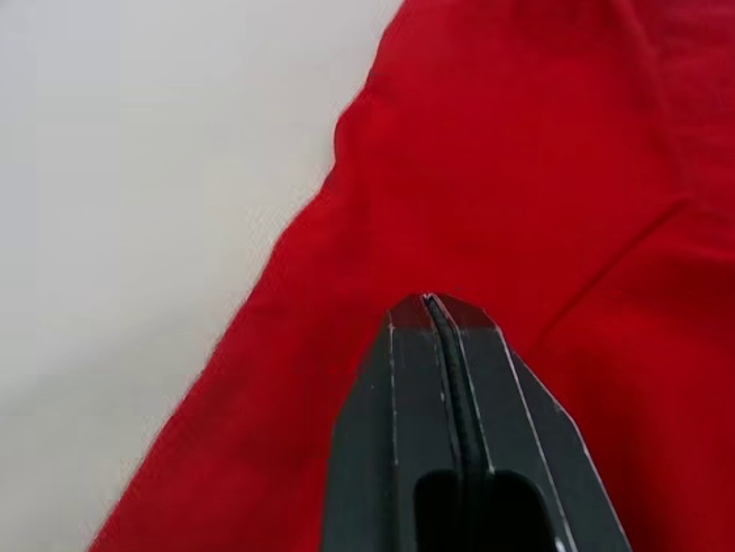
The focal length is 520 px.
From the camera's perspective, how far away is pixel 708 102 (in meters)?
0.140

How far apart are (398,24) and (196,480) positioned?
15.3 cm

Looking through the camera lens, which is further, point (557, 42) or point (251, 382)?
point (557, 42)

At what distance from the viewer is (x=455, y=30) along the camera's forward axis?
165 millimetres

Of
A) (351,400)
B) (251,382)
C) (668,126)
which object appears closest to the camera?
(351,400)

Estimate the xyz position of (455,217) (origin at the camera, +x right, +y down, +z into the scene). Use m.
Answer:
(0.021, -0.014, 0.121)

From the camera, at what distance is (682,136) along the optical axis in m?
0.133

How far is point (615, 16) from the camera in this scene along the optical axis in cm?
16.3

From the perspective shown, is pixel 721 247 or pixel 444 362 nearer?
pixel 444 362

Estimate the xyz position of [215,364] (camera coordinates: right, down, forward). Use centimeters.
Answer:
(-3.1, 1.8, 10.5)

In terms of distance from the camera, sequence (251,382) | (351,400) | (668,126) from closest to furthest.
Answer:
(351,400) < (251,382) < (668,126)

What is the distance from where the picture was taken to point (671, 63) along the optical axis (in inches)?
5.96

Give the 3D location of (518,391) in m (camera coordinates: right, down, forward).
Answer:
(0.019, 0.015, 0.065)

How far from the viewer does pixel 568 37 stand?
0.162m

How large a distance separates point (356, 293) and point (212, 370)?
33 mm

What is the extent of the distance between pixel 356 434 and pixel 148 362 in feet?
0.215

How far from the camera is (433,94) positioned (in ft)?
0.490

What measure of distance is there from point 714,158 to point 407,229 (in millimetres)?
81

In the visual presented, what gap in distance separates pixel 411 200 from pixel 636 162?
5.9 centimetres

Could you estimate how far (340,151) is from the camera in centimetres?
14.1

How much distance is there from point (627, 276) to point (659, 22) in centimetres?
10.5

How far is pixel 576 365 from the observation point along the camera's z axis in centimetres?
9.7

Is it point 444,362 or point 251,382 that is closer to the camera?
point 444,362
